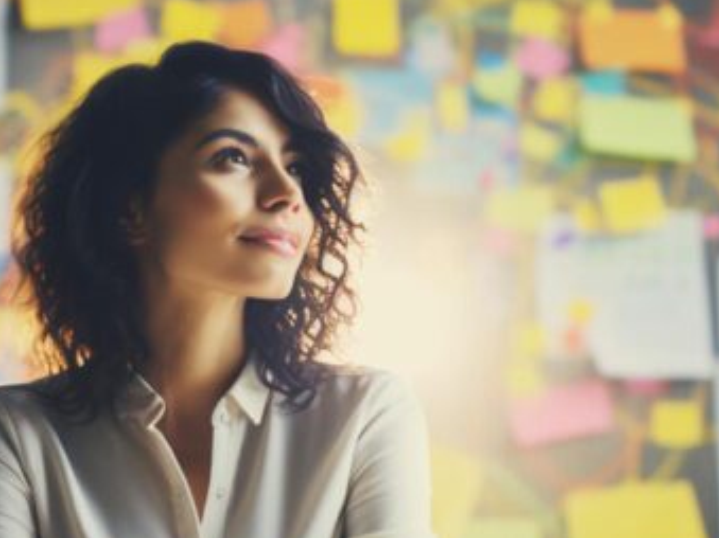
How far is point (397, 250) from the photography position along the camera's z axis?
9.47 ft

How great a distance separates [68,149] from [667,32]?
139 cm

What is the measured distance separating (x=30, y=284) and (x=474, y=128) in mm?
1123

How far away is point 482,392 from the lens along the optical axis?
2853 mm

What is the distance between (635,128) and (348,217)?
1.08m

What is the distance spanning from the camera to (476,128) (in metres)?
2.92

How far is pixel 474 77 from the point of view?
9.61 feet

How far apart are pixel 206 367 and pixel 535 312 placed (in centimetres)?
114

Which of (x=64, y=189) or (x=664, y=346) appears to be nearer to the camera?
(x=64, y=189)

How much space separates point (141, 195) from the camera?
1.91 metres

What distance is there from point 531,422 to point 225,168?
1170mm

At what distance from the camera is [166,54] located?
195 cm

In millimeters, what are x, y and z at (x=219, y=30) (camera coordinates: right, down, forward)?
(-262, -444, 2939)

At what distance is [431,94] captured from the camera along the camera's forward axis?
292 centimetres

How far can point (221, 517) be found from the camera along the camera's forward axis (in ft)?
5.60

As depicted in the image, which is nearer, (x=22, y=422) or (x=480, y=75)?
(x=22, y=422)

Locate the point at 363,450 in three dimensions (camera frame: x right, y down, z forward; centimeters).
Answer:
(0, 20, 176)

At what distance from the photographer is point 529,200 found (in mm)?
2909

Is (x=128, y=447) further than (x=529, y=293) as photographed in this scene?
No

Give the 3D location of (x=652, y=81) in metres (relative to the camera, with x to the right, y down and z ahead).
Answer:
(0.54, -0.35, 2.96)

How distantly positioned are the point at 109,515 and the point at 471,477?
1.22m
